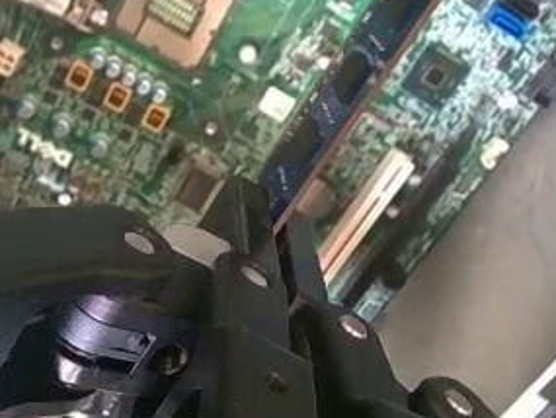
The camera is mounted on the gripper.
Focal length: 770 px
Estimate depth: the spot at (10, 315).
A. 9.4 cm
B. 44.8 cm
C. 20.5 cm
A
Estimate depth: the ram at (379, 61).
A. 14.6 cm
B. 7.5 cm
A
Estimate depth: the spot at (436, 159).
A. 7.7 cm
B. 16.5 cm
C. 35.4 cm
C
Estimate depth: the spot at (69, 340).
A. 23.0 cm
B. 10.8 cm
C. 5.1 cm
D. 49.0 cm
B
Estimate depth: the spot at (238, 317).
A. 5.7 cm
B. 39.4 cm
C. 10.9 cm
D. 20.7 cm
C
Estimate depth: the spot at (268, 352).
A. 10.0 cm
B. 2.4 cm
C. 1.2 cm
D. 4.9 cm
A
Checking: how far is the spot at (53, 379) from my camera right now?
A. 10.3 cm
B. 63.8 cm
C. 18.9 cm
D. 34.7 cm
A
Please give distance of the ram at (379, 61) from the spot at (238, 317).
A. 11.7 cm
B. 22.4 cm
C. 6.2 cm
D. 42.6 cm
C
